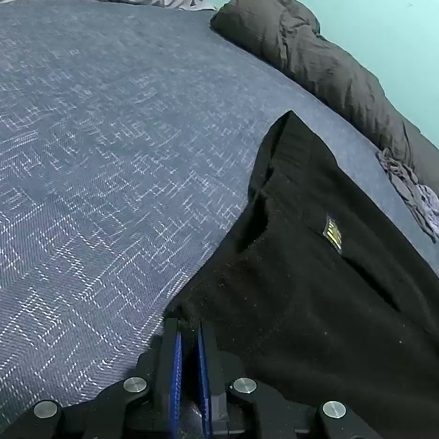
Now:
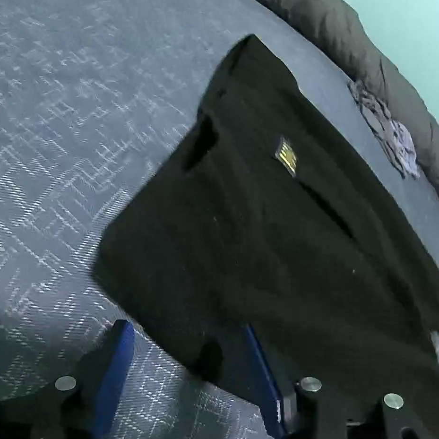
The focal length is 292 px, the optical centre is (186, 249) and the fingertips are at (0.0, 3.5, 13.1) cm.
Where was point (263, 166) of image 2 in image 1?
[312, 244]
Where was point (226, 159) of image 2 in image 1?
[277, 238]
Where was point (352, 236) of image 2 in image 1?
[395, 306]
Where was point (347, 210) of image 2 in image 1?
[389, 281]
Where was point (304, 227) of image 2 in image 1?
[349, 299]
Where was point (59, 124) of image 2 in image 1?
[117, 199]
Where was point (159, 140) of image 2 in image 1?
[215, 220]
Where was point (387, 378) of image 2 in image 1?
out of view
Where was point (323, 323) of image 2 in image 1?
[369, 391]
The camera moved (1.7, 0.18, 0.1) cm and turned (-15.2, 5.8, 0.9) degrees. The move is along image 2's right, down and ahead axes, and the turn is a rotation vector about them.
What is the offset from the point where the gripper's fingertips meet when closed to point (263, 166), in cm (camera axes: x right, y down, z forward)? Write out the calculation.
Match in image 1: (312, 244)
Lens distortion: too large to triangulate
Depth ≈ 23.0 cm
Right of the camera ≈ 6.4 cm
Down from the camera ≈ -6.9 cm
Offset = (right, down, depth) - fingertips = (6.4, -6.9, 23.0) - (0.0, 3.5, 13.1) = (6.4, -10.4, 9.9) cm
Between the fingers? no
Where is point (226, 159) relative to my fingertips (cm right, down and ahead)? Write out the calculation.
Match in image 1: (277, 238)
Lens distortion: too large to triangulate
Depth ≈ 19.3 cm
Right of the camera ≈ 2.7 cm
Down from the camera ≈ -6.2 cm
Offset = (right, down, depth) - fingertips = (2.7, -6.2, 19.3) - (0.0, 3.5, 13.1) = (2.7, -9.7, 6.2) cm
Between the fingers? no
